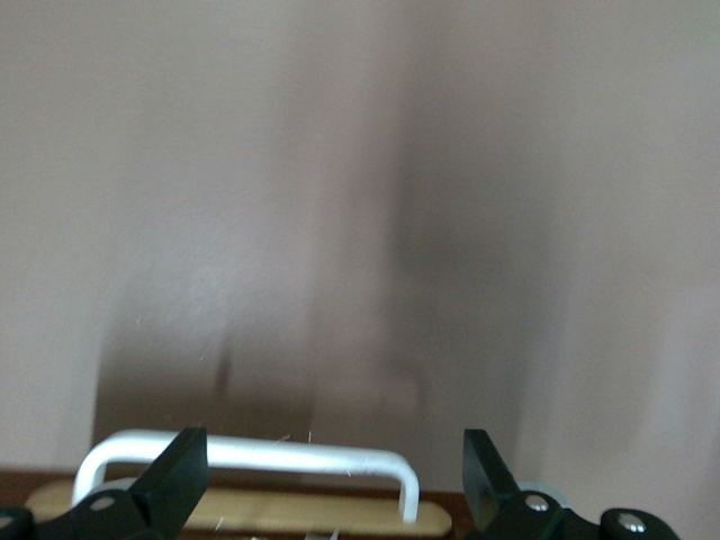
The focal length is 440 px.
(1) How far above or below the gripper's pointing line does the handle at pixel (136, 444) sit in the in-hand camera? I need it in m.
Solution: In the end effector frame, the vertical misalignment between the approach axis and the handle at pixel (136, 444) is 0.042 meters down.
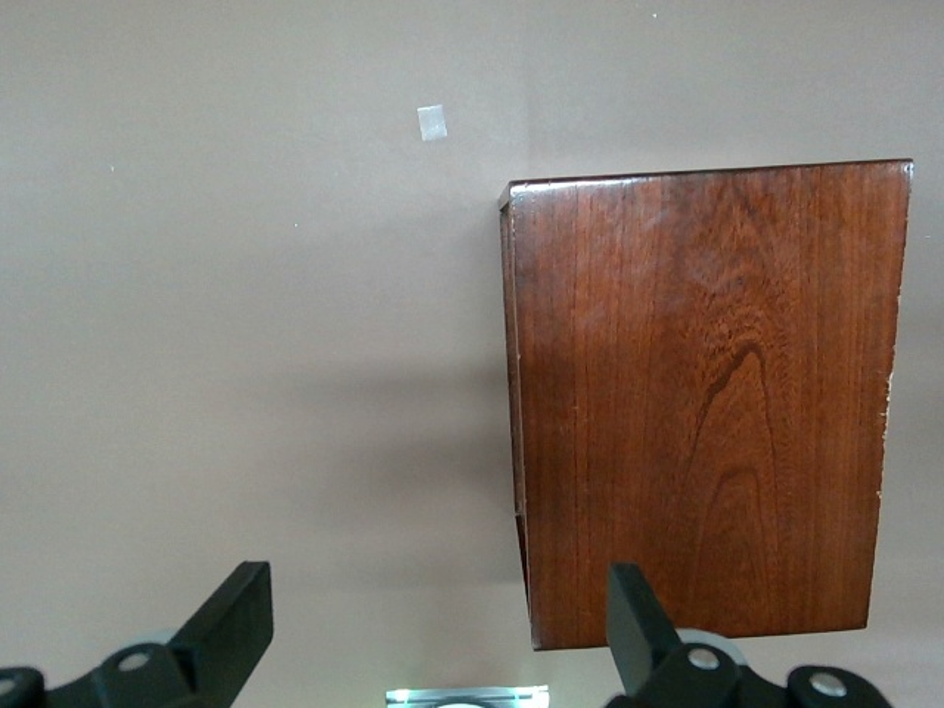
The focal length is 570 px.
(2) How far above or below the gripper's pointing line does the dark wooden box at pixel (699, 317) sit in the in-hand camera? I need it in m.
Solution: In the end effector frame, the vertical misalignment between the approach axis and the dark wooden box at pixel (699, 317) is 0.071 meters up.
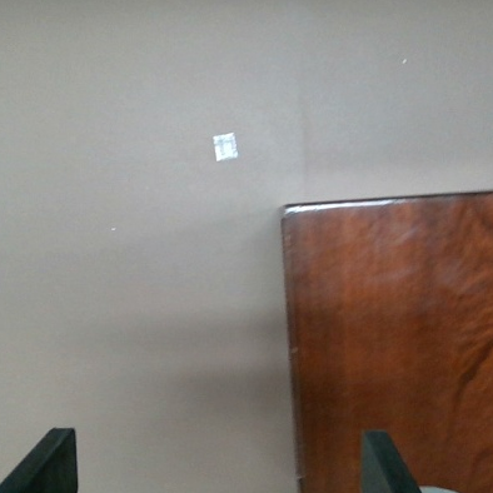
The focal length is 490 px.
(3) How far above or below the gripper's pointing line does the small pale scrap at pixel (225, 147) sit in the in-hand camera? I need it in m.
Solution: In the end effector frame, the vertical misalignment between the approach axis and the small pale scrap at pixel (225, 147) is 0.156 meters up.
